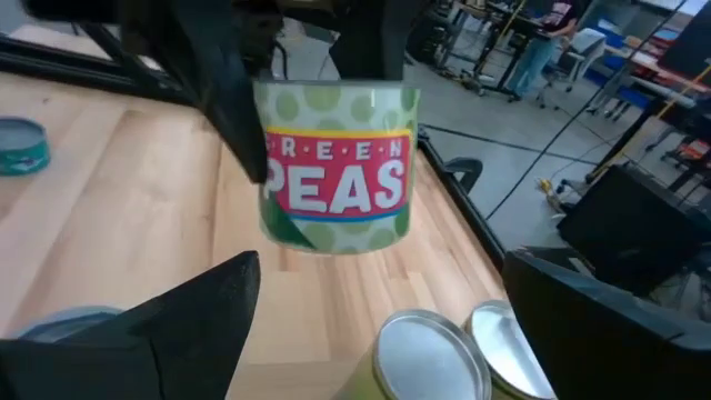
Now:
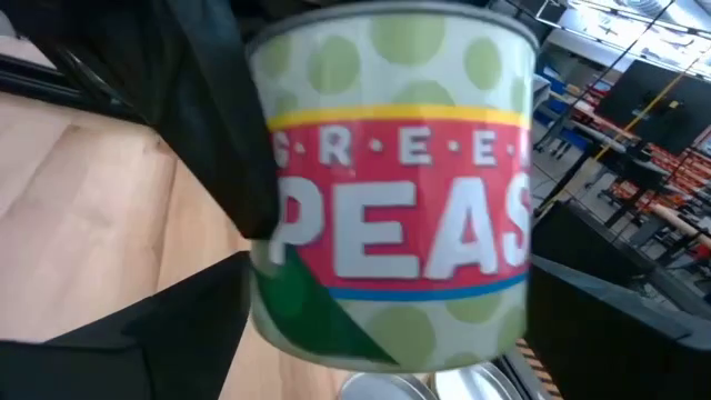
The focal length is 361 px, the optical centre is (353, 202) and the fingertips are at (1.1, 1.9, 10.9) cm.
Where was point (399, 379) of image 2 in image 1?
[435, 323]
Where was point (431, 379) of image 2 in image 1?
[468, 325]
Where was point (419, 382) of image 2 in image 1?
[455, 327]
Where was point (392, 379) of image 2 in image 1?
[429, 323]
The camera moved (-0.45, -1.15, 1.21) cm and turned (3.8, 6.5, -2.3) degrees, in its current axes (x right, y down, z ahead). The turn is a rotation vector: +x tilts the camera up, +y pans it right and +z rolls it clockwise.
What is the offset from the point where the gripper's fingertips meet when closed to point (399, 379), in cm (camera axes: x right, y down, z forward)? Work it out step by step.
Same point in image 1: (435, 323)
Lens distortion: small
Without the rotation = (435, 323) rotated by (-3.8, -6.5, 2.3) degrees = (389, 350)
Disparity in y = 350 - 379 = -29 px
Pixels from centre = 350 - 202 = 148 px
Depth = (focal length · move down - pixels from centre · move ahead) / disparity = (361 · (-1.15) - 148 · 1.21) / (-29) = (-415.15 - 179.08) / (-29) = -594.23 / (-29) = 20.5 cm
Right of the camera = (x - centre x) · depth / focal length = (399 - 353) · 20.5 / 361 = 2.6 cm
Down from the camera = (y - centre y) · depth / focal length = (379 - 202) · 20.5 / 361 = 10.1 cm
Offset = (right, down, depth) - fingertips = (2.6, 10.1, 20.5) - (1.1, 1.9, 10.9) = (1.5, 8.2, 9.6) cm
Between the fingers? no
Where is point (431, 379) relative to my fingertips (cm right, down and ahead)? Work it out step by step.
Same point in image 1: (468, 325)
Lens distortion: small
Without the rotation = (468, 325) rotated by (-3.8, -6.5, 2.3) degrees = (421, 352)
Disparity in y = 352 - 379 = -27 px
Pixels from centre = 352 - 202 = 150 px
Depth = (focal length · move down - pixels from centre · move ahead) / disparity = (361 · (-1.15) - 150 · 1.21) / (-27) = (-415.15 - 181.5) / (-27) = -596.65 / (-27) = 22.1 cm
Right of the camera = (x - centre x) · depth / focal length = (431 - 353) · 22.1 / 361 = 4.8 cm
Down from the camera = (y - centre y) · depth / focal length = (379 - 202) · 22.1 / 361 = 10.8 cm
Offset = (right, down, depth) - fingertips = (4.8, 10.8, 22.1) - (1.1, 1.9, 10.9) = (3.7, 8.9, 11.2) cm
Between the fingers? no
